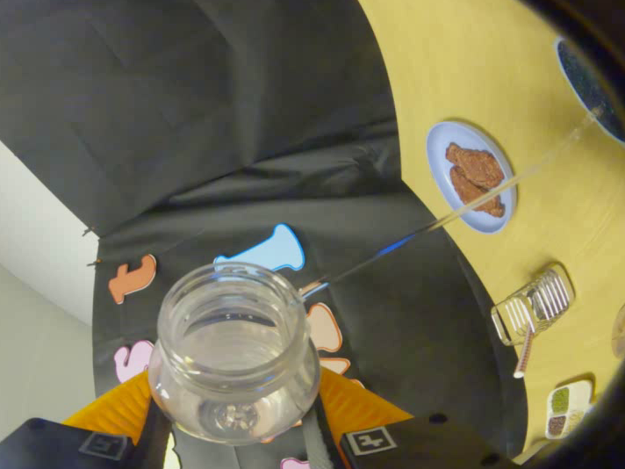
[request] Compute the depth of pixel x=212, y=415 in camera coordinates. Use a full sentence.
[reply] The distance between the lens and pixel x=212, y=415 is 85 millimetres.
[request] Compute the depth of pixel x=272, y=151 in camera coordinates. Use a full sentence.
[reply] The distance between the lens and pixel x=272, y=151 is 1043 millimetres.
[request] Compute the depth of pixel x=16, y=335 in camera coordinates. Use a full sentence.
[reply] The distance between the lens and pixel x=16, y=335 is 1081 millimetres.
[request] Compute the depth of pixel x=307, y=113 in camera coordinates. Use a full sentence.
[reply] The distance between the lens and pixel x=307, y=113 is 924 millimetres.
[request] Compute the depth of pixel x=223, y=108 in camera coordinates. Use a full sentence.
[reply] The distance between the lens and pixel x=223, y=108 is 829 millimetres.
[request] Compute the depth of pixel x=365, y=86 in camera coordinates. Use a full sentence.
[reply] The distance between the lens and pixel x=365, y=86 is 853 millimetres.
